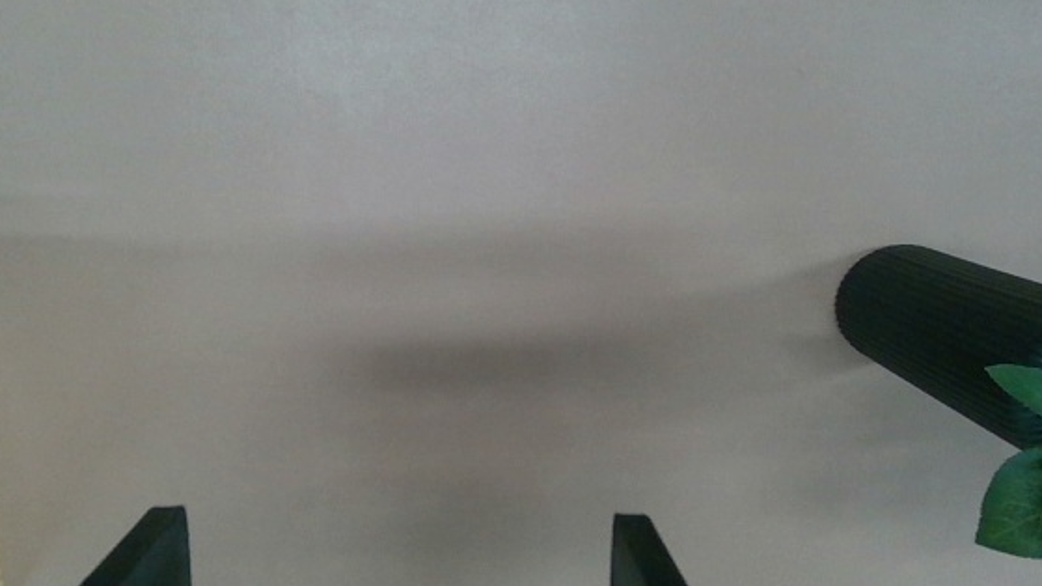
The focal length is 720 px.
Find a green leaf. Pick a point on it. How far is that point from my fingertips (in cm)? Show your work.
Where the fingertips would meet: pixel (406, 527), depth ≈ 16.4 cm
Green leaf: pixel (1014, 502), depth ≈ 34.4 cm
Ahead = object depth - fingertip depth = 34.4 - 16.4 = 18.0 cm
Right of the fingertips ≈ 28.1 cm
Down from the fingertips ≈ 5.5 cm
Distance = √(ahead² + right² + down²) = √(18.0² + 28.1² + 5.5²) = 33.8 cm
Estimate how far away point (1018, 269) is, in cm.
56.1
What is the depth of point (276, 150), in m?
0.537
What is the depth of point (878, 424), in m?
0.584
